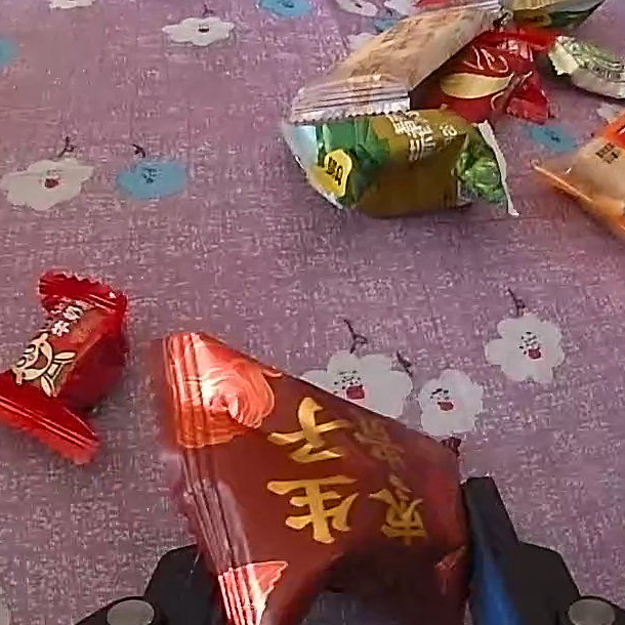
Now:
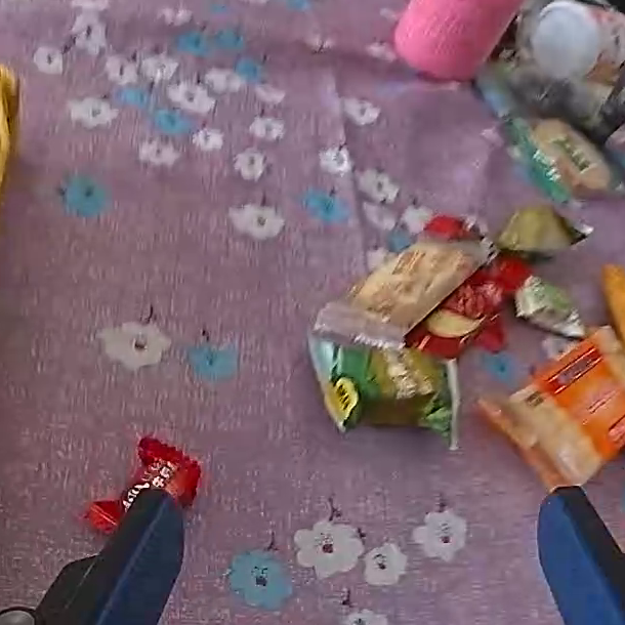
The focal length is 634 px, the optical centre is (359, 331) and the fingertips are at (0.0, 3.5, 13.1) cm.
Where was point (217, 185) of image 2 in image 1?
[146, 8]
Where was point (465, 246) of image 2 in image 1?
[468, 5]
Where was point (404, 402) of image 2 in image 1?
[426, 162]
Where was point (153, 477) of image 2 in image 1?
[54, 324]
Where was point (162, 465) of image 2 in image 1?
[67, 305]
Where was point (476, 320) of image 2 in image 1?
[504, 77]
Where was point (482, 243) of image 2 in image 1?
[488, 2]
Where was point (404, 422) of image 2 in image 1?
[435, 201]
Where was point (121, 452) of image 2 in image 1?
[29, 314]
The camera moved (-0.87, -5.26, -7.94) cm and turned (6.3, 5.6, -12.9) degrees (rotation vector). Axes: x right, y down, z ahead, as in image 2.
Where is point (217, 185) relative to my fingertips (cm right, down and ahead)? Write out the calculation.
In image 1: (146, 8)
Lens distortion: too large to triangulate
Estimated depth ~ 31.2 cm
Right of the camera ~ -7.2 cm
Down from the camera ~ -7.4 cm
From the fingertips = (right, down, depth) - fingertips = (-7.2, -7.4, 31.2) - (0.0, 3.5, 13.1) = (-7.2, -10.9, 18.1) cm
Would the fingertips close on that exact spot? no
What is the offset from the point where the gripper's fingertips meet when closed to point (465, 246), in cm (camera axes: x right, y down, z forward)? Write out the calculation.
In image 1: (468, 5)
Lens distortion: too large to triangulate
Estimated depth ~ 33.3 cm
Right of the camera ~ 5.7 cm
Down from the camera ~ -4.6 cm
From the fingertips = (right, down, depth) - fingertips = (5.7, -4.6, 33.3) - (0.0, 3.5, 13.1) = (5.7, -8.1, 20.2) cm
Would the fingertips close on that exact spot? no
